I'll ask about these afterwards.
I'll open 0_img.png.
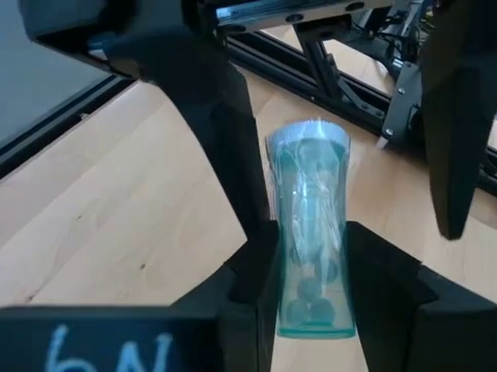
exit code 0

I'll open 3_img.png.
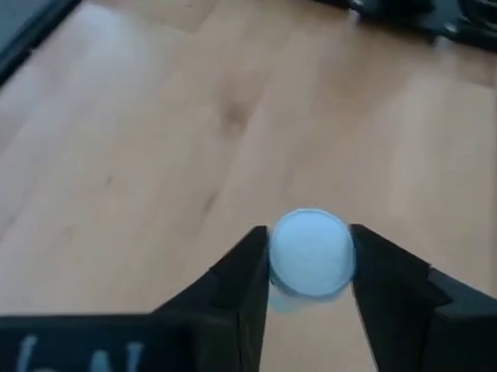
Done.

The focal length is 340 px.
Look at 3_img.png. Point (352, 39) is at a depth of 14.8 inches.
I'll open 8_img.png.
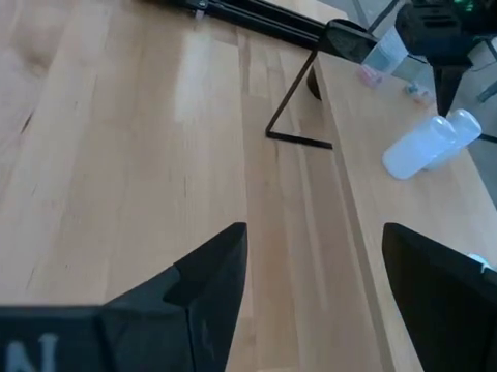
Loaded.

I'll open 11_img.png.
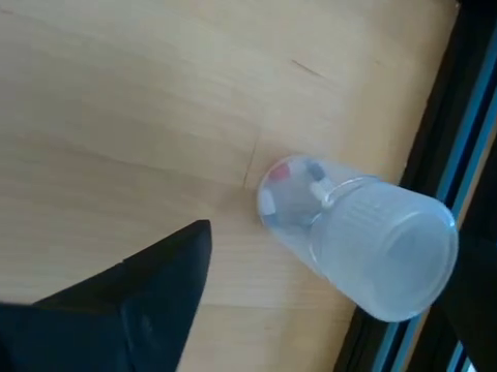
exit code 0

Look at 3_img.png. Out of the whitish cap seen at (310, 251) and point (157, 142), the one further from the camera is point (157, 142).
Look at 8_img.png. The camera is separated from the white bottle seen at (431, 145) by 10.7 inches.
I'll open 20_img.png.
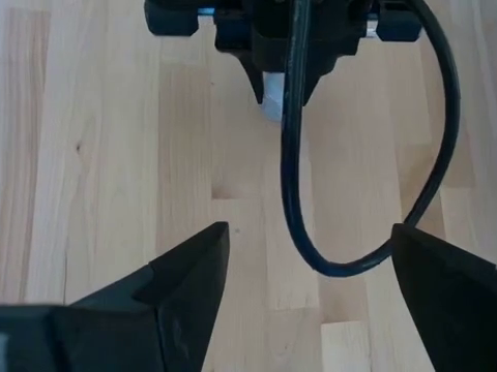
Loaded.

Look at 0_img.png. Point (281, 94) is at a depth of 18.1 inches.
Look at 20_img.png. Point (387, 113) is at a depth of 13.6 inches.
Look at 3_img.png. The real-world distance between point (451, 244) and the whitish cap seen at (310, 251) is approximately 9.2 inches.
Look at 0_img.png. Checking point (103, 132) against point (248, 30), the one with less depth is point (248, 30).
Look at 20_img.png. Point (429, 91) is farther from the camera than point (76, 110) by 1.9 inches.
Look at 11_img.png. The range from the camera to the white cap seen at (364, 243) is 3.2 inches.
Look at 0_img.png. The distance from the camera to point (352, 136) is 17.1 inches.
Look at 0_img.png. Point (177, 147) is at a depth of 14.5 inches.
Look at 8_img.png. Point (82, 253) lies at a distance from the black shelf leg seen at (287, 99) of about 11.3 inches.
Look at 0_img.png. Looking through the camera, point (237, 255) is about 3.2 inches away.
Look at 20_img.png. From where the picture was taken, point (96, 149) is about 12.0 inches away.
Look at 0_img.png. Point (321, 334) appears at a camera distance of 3.4 inches.
